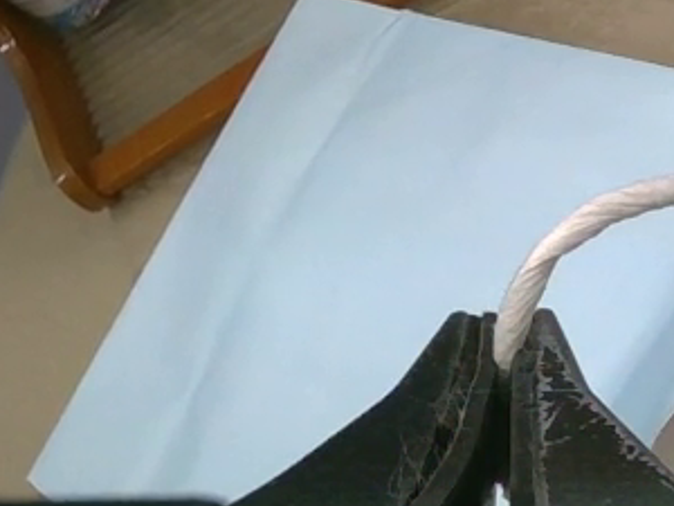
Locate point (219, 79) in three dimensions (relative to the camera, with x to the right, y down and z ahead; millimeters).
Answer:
(-57, -88, 510)

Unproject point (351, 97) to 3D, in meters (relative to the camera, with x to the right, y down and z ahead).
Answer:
(0.007, -0.059, 0.373)

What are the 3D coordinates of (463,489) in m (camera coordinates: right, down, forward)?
(0.012, 0.022, 0.090)

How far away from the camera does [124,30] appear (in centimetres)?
57.3

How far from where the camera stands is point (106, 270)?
53.5 cm

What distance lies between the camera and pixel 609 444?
0.090m

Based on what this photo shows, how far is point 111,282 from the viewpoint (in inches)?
20.92

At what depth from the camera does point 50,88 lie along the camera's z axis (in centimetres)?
54.7

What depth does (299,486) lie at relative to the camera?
0.282 feet

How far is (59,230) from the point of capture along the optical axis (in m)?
0.558

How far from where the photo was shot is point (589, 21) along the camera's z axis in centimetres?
45.5

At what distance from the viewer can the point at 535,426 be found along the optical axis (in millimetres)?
98
